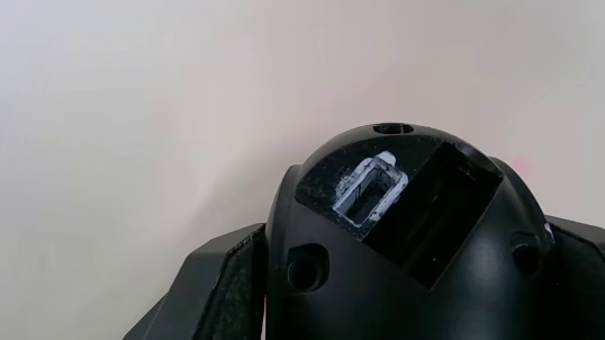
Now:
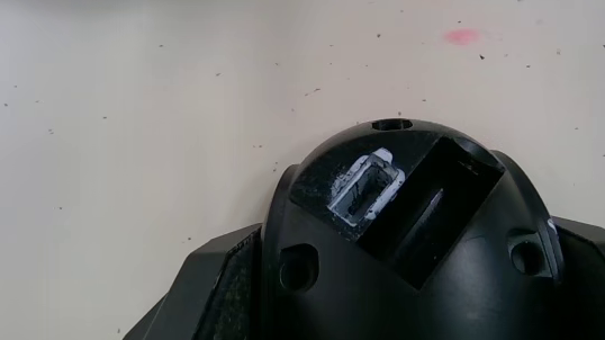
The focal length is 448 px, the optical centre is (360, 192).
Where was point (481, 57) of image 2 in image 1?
out of view
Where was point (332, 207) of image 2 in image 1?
moved
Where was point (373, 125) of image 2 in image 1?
on the gripper
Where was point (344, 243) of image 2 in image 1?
moved
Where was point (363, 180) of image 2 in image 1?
moved
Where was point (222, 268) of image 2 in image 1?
on the gripper
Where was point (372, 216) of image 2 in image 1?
moved
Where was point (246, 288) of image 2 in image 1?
on the gripper
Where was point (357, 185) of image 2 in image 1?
moved
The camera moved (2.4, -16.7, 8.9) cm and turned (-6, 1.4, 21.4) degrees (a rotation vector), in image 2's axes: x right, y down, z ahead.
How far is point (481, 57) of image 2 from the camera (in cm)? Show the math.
Same point in image 1: out of view, so can't triangulate
Depth ≈ 11.9 cm
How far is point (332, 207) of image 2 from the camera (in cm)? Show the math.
Same point in image 1: it moved, so can't triangulate
Depth ≈ 8.2 cm
